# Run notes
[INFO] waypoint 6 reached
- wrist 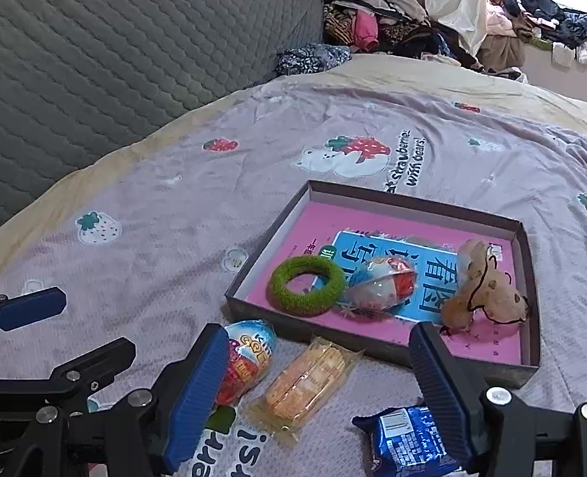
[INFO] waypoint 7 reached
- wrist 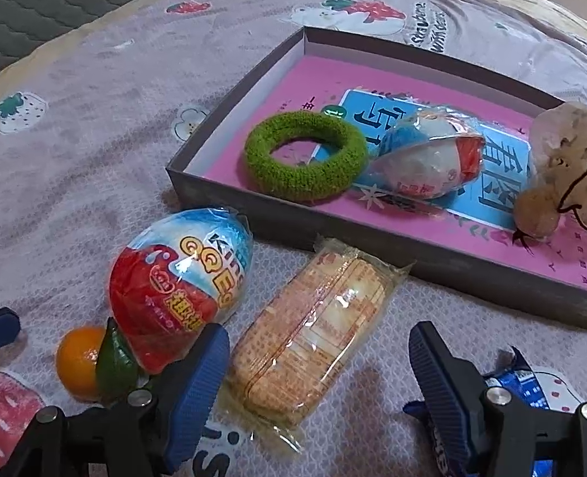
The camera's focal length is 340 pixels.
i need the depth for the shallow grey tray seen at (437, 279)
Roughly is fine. I'd say 16cm.
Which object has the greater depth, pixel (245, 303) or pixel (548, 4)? Pixel (548, 4), by depth.
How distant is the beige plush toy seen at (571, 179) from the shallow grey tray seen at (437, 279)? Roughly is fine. Approximately 10cm.
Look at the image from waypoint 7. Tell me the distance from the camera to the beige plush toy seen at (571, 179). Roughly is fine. It's roughly 14cm from the lens.
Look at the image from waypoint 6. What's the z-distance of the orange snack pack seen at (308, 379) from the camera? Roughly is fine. 25cm or so.
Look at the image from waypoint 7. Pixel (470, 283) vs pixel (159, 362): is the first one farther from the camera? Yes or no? Yes.
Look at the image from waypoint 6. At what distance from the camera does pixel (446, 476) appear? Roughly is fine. 19cm from the camera.
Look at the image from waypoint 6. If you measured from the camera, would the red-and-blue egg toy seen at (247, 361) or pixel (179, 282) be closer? The red-and-blue egg toy seen at (247, 361), I think.
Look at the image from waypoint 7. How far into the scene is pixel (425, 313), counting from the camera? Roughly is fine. It's roughly 16cm from the lens.
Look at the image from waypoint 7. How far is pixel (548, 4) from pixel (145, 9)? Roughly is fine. My estimate is 132cm.
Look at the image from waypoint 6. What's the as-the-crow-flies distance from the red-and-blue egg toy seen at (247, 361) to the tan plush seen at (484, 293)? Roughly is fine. approx 21cm
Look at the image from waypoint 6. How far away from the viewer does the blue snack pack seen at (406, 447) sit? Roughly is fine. 20cm from the camera.
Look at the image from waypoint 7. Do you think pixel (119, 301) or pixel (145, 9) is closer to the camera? Pixel (119, 301), it seems.
